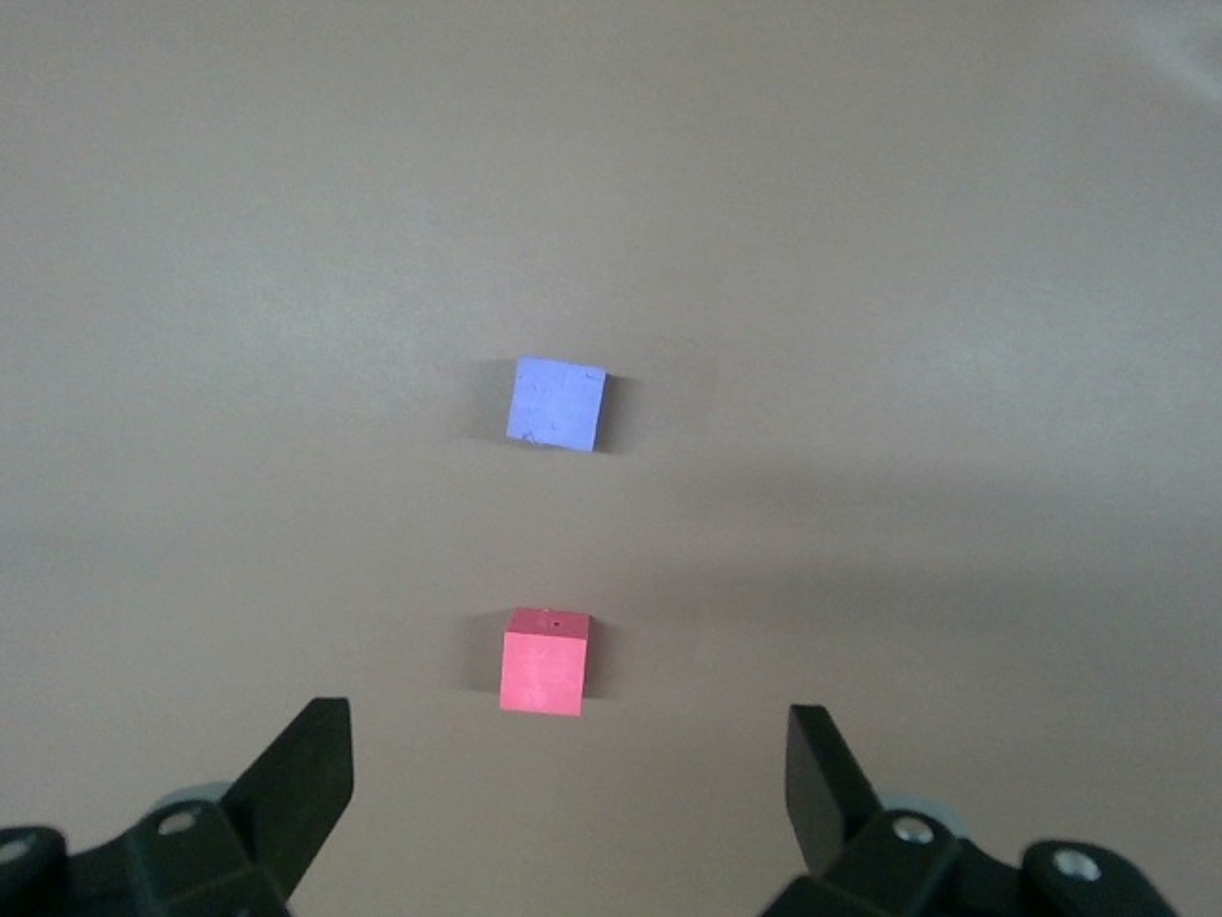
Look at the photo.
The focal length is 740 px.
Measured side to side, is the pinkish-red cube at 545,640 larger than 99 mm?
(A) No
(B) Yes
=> A
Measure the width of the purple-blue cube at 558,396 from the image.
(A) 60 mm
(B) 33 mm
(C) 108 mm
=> A
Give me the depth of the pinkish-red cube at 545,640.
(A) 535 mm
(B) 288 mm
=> A
